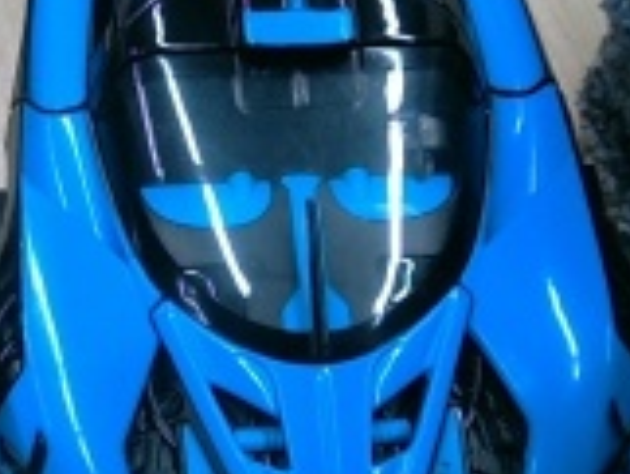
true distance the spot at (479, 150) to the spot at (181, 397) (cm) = 3.5
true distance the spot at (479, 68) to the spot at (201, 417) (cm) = 4.2
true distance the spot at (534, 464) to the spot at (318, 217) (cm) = 2.8
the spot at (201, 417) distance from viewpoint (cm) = 7.0
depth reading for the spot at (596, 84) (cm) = 12.6
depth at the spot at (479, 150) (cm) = 8.1
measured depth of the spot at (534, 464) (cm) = 7.4
